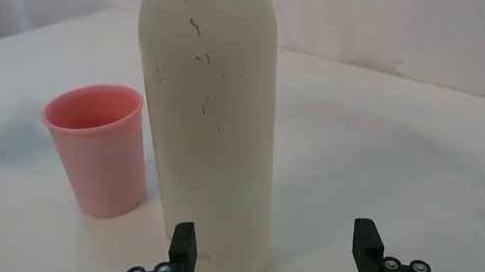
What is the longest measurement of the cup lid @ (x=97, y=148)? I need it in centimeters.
10.0 centimeters.
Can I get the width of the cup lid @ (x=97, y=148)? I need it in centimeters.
5.6 centimeters.
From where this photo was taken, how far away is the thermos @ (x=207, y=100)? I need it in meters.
0.181 meters.
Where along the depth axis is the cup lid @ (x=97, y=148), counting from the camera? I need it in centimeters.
26.2 centimeters.
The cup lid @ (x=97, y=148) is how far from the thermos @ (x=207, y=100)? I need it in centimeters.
12.0 centimeters.
